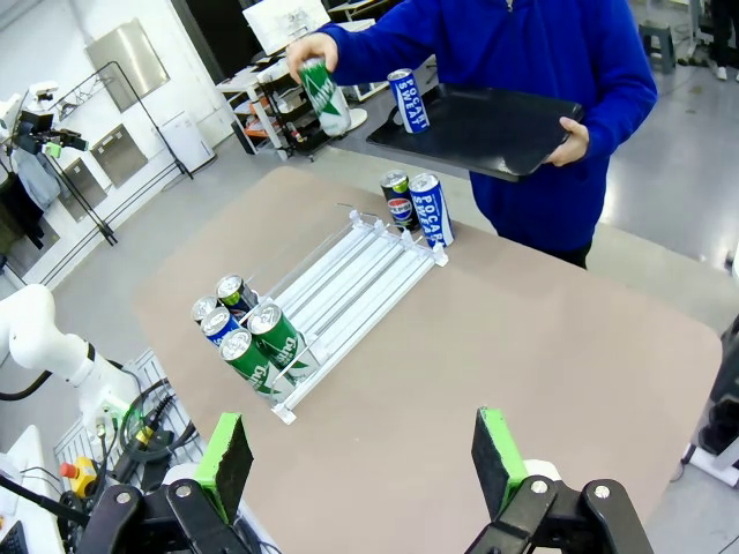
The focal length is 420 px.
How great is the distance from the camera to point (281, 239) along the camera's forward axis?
0.93 m

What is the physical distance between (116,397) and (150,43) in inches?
155.96

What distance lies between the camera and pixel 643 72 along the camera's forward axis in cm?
57.4

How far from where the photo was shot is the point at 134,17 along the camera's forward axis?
10.051ft

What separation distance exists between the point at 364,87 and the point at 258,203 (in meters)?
3.00

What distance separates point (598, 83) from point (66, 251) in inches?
182.26

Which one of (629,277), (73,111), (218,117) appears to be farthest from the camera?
(218,117)

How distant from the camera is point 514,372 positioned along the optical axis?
533 millimetres

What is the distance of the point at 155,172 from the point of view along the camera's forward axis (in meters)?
3.92

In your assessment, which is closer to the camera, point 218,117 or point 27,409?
point 27,409

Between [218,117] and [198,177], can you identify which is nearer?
[198,177]

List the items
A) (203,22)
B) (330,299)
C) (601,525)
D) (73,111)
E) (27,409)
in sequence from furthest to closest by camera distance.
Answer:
(203,22)
(73,111)
(27,409)
(330,299)
(601,525)

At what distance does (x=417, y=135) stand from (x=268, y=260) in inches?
16.22

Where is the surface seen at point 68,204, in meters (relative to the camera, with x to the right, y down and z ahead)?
(-3.050, -0.831, 3.411)

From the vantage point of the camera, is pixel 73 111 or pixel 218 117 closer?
pixel 73 111

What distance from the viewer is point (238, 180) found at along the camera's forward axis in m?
3.38

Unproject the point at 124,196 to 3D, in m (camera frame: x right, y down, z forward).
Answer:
(-2.568, -0.941, 3.785)

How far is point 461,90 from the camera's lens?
2.754 feet

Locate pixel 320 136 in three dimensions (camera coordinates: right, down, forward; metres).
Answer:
(-0.395, -1.179, 3.138)

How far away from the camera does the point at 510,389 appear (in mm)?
519

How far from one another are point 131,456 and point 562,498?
96.5cm

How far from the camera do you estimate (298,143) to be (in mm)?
3099

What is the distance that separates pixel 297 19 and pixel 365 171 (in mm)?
1290
